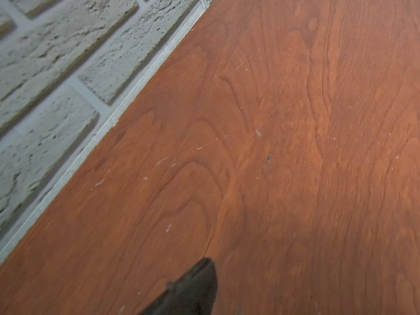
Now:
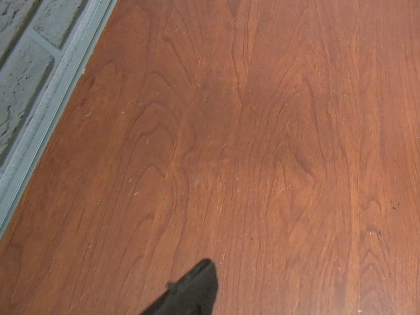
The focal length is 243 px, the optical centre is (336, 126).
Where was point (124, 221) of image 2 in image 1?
out of view
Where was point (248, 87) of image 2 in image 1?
[332, 132]
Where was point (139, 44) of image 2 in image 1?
[190, 87]
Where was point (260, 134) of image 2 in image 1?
[358, 215]
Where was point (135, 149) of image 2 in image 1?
[147, 243]
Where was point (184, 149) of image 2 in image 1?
[224, 243]
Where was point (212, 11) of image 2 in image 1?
[283, 44]
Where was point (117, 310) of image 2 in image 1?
out of view
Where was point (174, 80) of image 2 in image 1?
[225, 128]
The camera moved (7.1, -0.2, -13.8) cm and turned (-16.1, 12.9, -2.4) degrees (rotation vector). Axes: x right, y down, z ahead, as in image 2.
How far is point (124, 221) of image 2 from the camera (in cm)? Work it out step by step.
In image 1: out of view, so can't triangulate
Estimated depth ~ 24.8 cm
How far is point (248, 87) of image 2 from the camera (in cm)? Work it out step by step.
In image 1: (332, 132)
Lens distortion: small
Corrected for the turn = (332, 132) rotated by (16.1, -12.9, 2.4) degrees = (276, 60)
Disparity in x = 276 - 248 = 28 px
Pixels from centre = 276 - 336 = -60 px
Depth = (focal length * move right - pixels from centre * move ahead) / disparity = (243 * 7.1 - (-60) * (-13.8)) / 28 = (1725.3 - 828) / 28 = 897.3 / 28 = 32.0 cm
